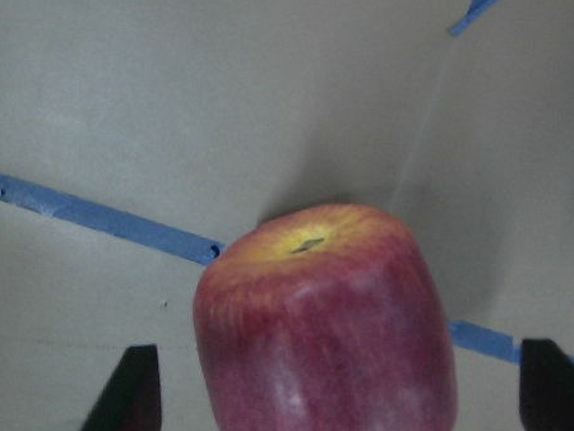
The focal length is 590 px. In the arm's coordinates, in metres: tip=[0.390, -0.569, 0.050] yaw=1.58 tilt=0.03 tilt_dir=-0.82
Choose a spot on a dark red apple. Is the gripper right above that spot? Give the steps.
Dark red apple: pixel (324, 342)
Spot straight below the gripper: (336, 356)
Error right in the picture: about -0.003 m
Error up in the picture: about 0.010 m
Picture right, in the arm's axes = (cos(yaw), sin(yaw)) = (cos(1.58), sin(1.58)) = (-0.009, 1.000)
Picture up, in the arm's axes = (-sin(yaw), cos(yaw)) = (-1.000, -0.009)
Move = error right * picture right + error up * picture up = -0.003 * (-0.009, 1.000) + 0.010 * (-1.000, -0.009) = (-0.010, -0.003) m
Target = tip + move = (0.390, -0.569) + (-0.010, -0.003) = (0.380, -0.572) m
Distance to move = sqrt((-0.010)^2 + (-0.003)^2) = 0.010 m
Lined up (within 0.02 m)? 0.010 < 0.02, so yes
